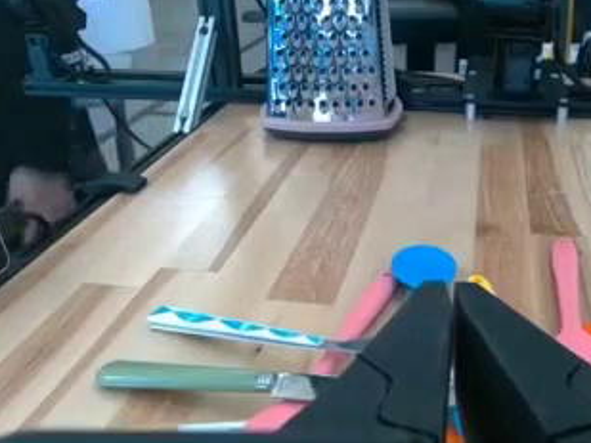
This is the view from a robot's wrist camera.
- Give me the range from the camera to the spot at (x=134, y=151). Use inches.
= 26.9
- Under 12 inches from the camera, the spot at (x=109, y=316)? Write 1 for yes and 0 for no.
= 0
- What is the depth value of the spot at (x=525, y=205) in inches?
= 20.1
